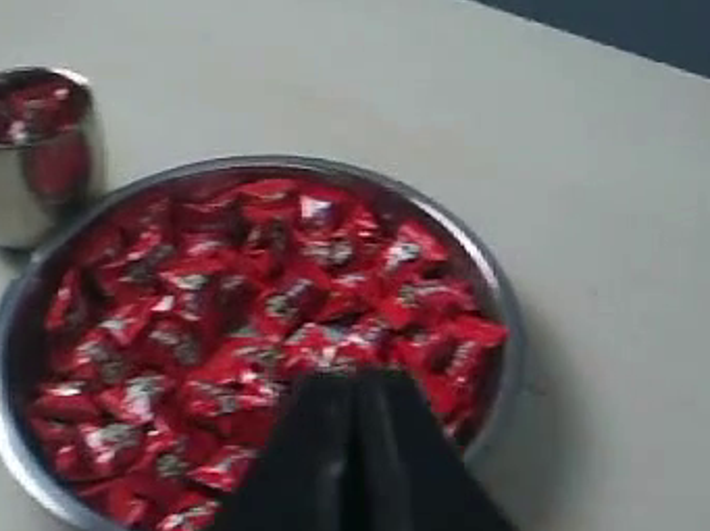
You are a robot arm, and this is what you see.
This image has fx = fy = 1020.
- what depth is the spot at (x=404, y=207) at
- 52.8 cm.
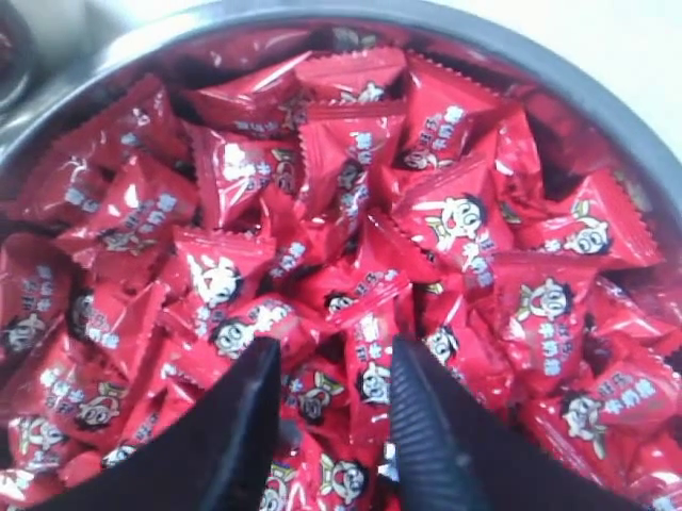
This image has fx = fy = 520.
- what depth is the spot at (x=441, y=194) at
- 14.9 cm.
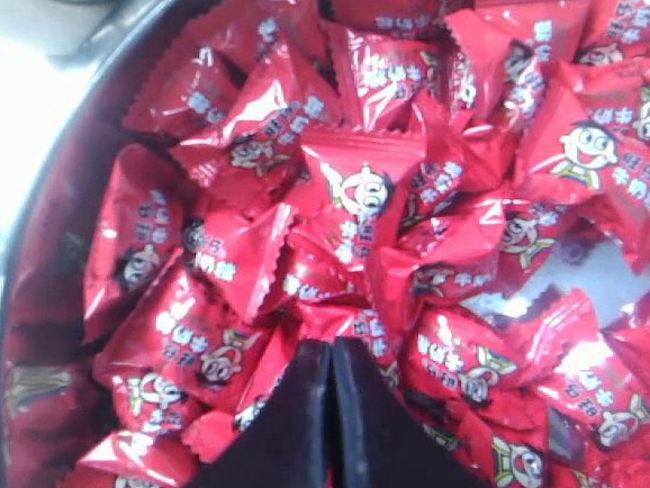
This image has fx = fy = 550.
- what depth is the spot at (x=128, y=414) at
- 13.7 cm.
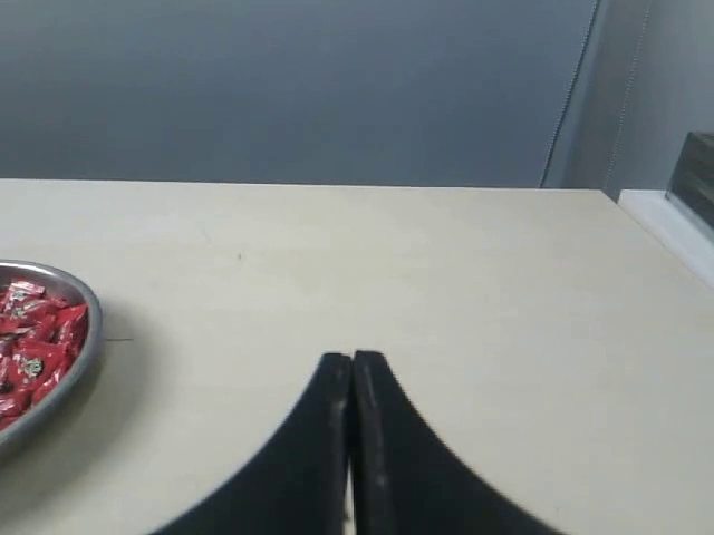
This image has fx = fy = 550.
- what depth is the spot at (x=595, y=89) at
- 94.8 cm.
